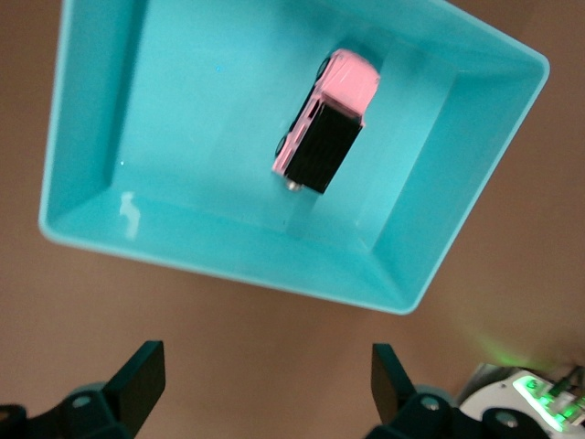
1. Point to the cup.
No cup in this image
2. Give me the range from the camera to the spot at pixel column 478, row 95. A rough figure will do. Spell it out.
Thirty-two centimetres
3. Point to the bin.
column 101, row 234
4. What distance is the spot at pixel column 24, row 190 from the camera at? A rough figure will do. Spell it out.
Thirty-three centimetres
